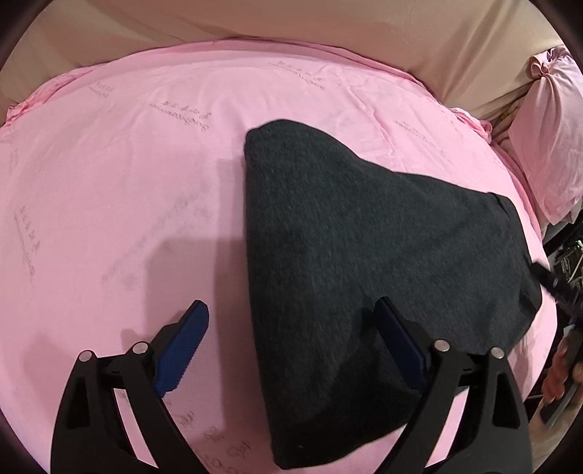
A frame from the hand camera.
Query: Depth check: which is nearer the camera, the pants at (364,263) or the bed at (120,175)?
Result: the pants
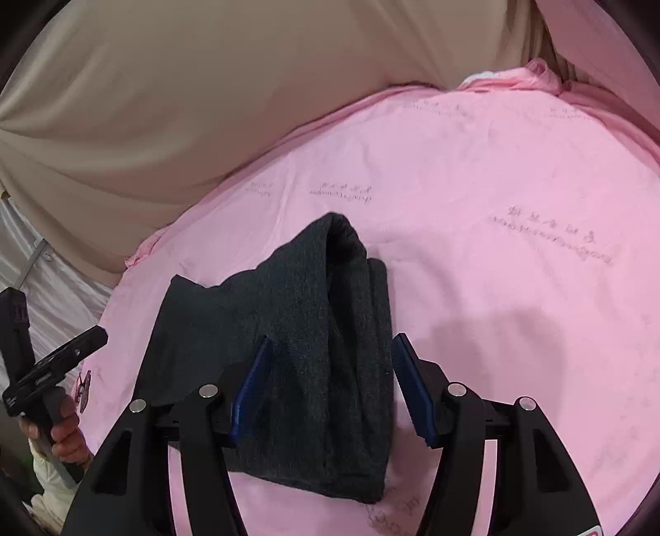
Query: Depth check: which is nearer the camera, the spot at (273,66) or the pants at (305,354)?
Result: the pants at (305,354)
